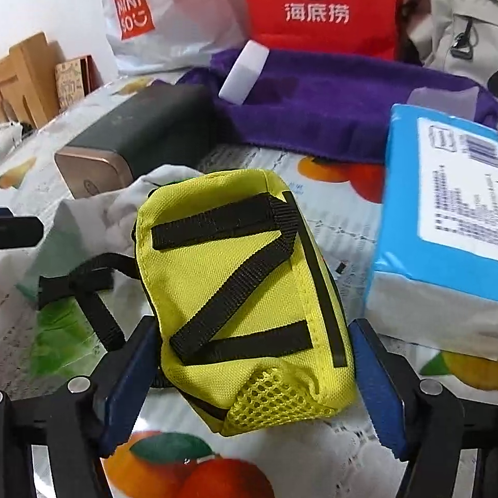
- in camera coordinates (x right, y down, z forward), what is the position of the yellow pouch? use millimetres.
= (-6, 15, 111)
- Compute the position of the blue tissue pack relative to the camera in millimetres. Axis convention: x right, y down, z forward.
= (79, 16, 108)
